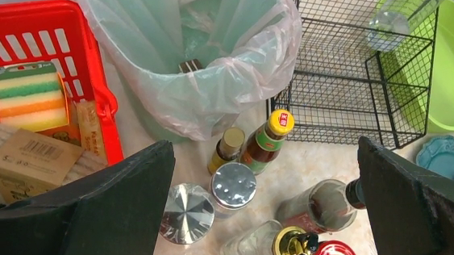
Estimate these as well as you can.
The estimated depth of the sponge from the camera is 15.4 inches.
For the silver-lidded jar located at (x=234, y=181), the width is 2.2 inches.
In this image, the depth of the silver-lidded jar located at (x=234, y=181) is roughly 15.6 inches.
